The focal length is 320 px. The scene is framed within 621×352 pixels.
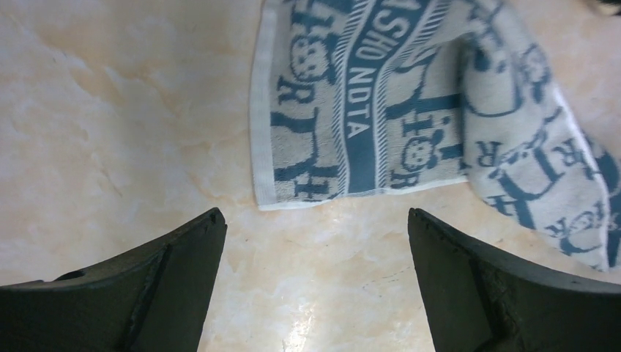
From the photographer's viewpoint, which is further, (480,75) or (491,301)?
(480,75)

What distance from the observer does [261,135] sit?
0.687ft

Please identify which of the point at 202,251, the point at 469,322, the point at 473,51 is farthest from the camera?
the point at 473,51

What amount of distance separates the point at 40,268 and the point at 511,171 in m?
0.34

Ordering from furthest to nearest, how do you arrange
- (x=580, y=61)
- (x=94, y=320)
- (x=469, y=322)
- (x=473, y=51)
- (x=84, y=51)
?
(x=580, y=61) → (x=473, y=51) → (x=84, y=51) → (x=469, y=322) → (x=94, y=320)

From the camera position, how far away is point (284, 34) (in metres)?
0.19

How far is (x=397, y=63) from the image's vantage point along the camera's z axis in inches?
8.39

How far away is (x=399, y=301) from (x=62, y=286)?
0.28m

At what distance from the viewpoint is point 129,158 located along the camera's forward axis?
193mm

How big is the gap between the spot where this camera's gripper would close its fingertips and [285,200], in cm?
8.2

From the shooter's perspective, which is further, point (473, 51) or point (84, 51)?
point (473, 51)

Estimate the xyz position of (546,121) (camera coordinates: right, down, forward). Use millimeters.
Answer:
(179, -42, 243)

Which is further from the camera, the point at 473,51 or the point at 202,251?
the point at 473,51

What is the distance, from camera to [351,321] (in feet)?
0.93

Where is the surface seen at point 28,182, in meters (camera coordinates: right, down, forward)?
(-0.169, 0.004, 0.184)

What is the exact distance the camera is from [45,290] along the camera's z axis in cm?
5.1

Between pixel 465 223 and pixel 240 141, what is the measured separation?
0.21m

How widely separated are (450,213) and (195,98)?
22.0 cm

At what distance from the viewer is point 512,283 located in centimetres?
7.1

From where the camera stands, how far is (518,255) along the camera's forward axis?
0.31 metres

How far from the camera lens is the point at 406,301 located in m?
0.29

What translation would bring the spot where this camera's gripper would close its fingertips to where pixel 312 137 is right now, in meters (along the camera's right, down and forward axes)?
(-0.002, -0.046, 0.069)

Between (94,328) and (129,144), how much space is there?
0.15 meters

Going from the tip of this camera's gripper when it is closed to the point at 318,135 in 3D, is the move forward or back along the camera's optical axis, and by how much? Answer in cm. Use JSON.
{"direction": "forward", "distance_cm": 7.0}

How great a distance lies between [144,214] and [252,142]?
8.5 cm

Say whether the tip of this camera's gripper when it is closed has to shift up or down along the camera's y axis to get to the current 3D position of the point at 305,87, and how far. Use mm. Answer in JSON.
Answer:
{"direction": "up", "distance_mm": 77}

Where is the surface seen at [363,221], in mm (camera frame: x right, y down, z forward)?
(38, 36, 251)
